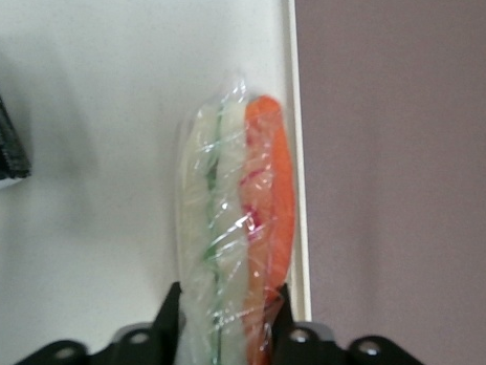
How far to the left or right of where the gripper is pointing is the cream tray at (128, 14) in centimeters?
Answer:
left 5.8 centimeters
In this wrist-cam shot, should you move up or down to point straight at the sandwich at (233, 214)?
Answer:
up
Along the approach axis only, how far from the fingertips to the cream tray at (128, 14) in centimeters?
Answer:
7.0 centimeters
In the wrist-mounted camera's frame, is an up or a down shift needed to point at the cream tray at (128, 14)?
Answer:
up
